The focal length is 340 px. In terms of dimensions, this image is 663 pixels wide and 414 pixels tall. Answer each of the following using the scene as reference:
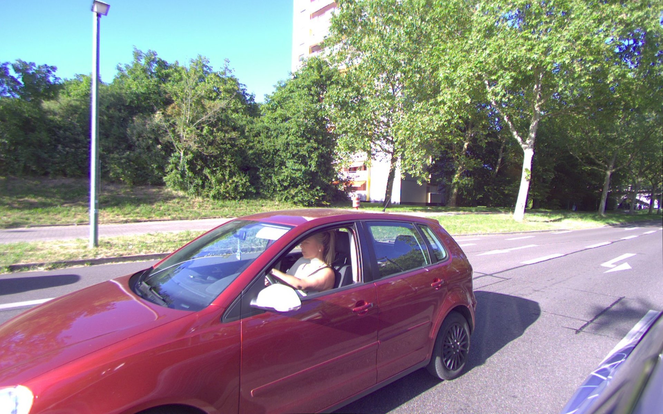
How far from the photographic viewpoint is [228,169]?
2013 cm

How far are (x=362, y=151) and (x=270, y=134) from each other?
6305mm

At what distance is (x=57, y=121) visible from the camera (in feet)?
61.1

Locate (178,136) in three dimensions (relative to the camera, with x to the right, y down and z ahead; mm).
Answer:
(-8385, -3586, 19291)

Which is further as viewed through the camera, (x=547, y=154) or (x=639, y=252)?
(x=547, y=154)

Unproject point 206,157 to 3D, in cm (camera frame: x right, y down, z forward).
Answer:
(-726, -263, 2060)

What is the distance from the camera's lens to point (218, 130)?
65.8 ft

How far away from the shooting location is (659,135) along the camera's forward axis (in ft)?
101

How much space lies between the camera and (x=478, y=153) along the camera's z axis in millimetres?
41192

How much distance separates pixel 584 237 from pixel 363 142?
12.2 meters

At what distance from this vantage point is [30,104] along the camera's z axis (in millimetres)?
16227

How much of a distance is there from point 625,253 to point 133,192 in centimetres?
2086

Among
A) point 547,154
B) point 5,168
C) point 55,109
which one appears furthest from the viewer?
point 547,154

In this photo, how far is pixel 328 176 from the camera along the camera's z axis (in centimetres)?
2376

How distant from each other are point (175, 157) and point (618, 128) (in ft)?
116

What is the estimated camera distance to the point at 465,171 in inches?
1685

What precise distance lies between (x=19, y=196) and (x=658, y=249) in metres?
25.5

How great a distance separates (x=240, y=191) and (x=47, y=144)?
9.82 metres

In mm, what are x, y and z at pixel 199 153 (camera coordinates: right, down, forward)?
(-7634, -2846, 20494)

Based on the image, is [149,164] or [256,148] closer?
[149,164]

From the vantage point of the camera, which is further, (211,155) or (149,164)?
(211,155)

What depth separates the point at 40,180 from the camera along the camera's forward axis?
16.8m

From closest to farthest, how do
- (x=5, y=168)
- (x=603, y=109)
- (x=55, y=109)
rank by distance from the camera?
1. (x=5, y=168)
2. (x=55, y=109)
3. (x=603, y=109)
